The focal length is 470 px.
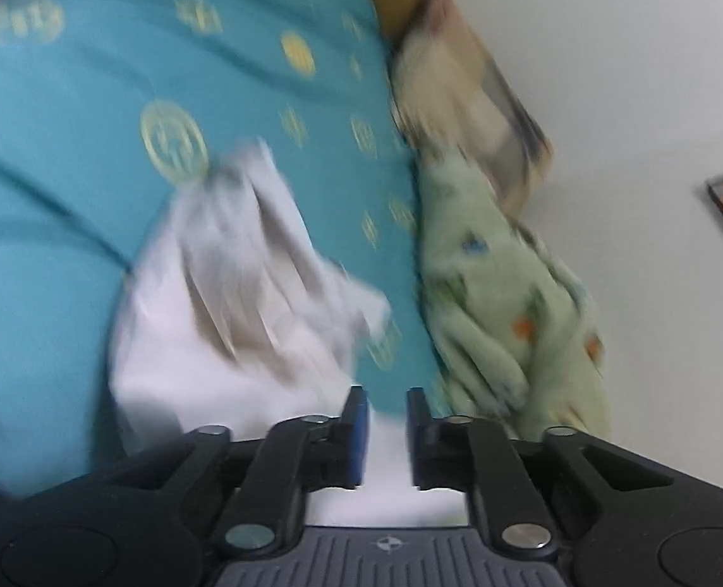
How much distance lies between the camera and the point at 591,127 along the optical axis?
1.383m

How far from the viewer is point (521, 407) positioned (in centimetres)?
76.5

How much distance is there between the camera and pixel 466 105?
1120mm

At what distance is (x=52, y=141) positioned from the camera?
0.813 ft

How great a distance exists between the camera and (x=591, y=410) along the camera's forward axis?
2.447 ft

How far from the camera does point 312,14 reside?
0.692 metres

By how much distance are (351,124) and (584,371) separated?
1.886ft

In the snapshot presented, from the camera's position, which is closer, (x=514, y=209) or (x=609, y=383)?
(x=609, y=383)

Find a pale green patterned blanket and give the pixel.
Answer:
(500, 301)

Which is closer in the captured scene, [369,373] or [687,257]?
[369,373]

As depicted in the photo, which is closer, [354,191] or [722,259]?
[354,191]

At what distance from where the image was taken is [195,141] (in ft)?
1.276

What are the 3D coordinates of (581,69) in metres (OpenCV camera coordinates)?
(0.684, -0.708, 1.243)

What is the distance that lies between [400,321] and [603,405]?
16.98 inches

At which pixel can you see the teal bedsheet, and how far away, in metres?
[38, 149], 0.237 metres

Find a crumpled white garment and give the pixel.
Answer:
[234, 307]

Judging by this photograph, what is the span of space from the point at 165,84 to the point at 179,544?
403 mm

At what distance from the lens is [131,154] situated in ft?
1.025

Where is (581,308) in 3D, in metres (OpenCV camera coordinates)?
(0.406, 0.030, 0.805)

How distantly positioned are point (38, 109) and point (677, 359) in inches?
47.72

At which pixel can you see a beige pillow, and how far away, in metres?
(449,86), 1.065 metres
